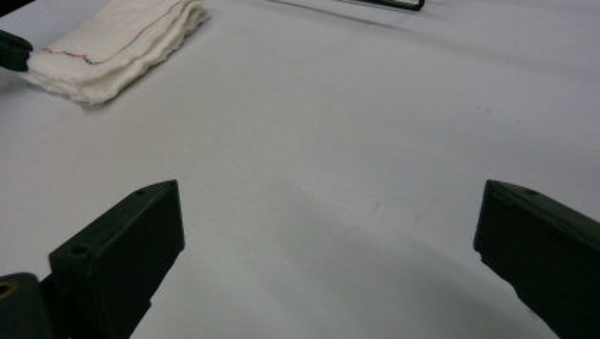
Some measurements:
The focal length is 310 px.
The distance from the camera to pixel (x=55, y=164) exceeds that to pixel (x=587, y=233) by 155 millimeters.
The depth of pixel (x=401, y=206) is 139 millimeters.
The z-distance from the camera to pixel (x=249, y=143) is 186 millimeters.
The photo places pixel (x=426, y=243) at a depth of 127 millimeters.
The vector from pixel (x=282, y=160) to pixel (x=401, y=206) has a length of 68 millimeters.
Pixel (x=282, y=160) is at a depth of 172 millimeters.
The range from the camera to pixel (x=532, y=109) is 155 millimeters.
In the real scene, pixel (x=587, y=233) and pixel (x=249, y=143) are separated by 155 millimeters, point to point.
